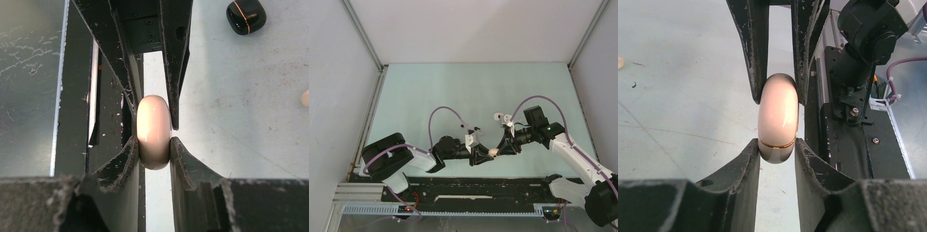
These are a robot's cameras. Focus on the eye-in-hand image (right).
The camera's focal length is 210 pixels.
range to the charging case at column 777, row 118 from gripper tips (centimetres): 4.4
